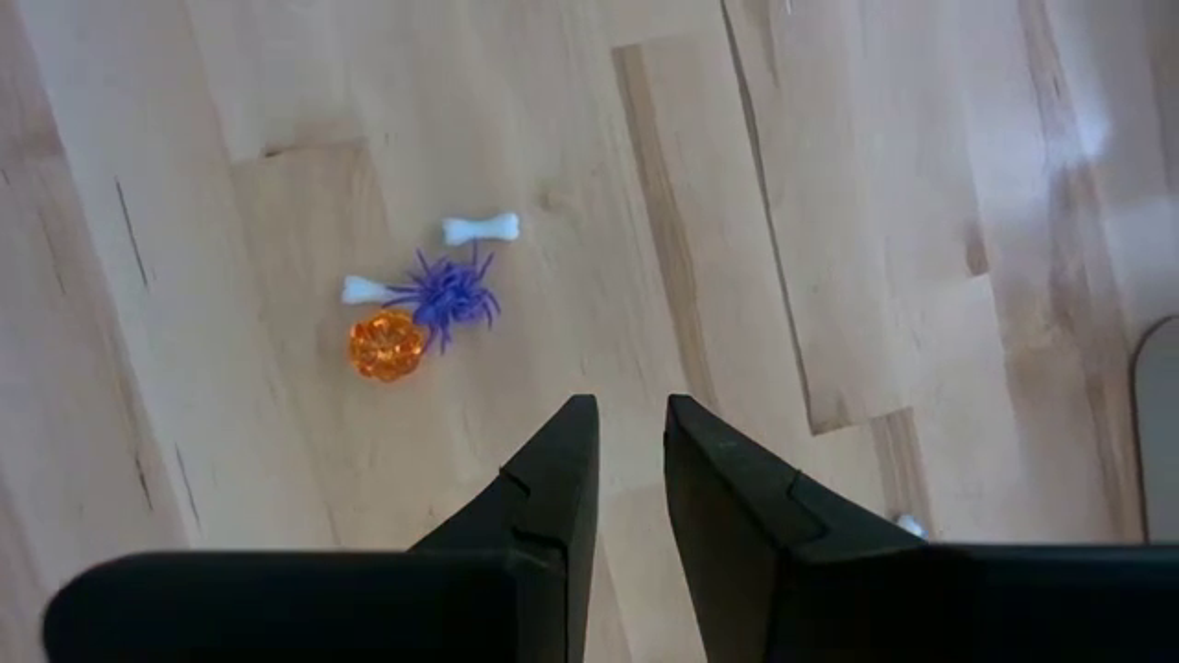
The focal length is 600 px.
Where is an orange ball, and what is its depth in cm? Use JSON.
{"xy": [387, 345], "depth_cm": 19.2}
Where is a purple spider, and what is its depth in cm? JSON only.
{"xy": [448, 291], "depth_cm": 19.8}
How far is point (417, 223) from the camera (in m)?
0.20
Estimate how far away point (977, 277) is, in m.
0.23
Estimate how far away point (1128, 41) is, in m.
0.24
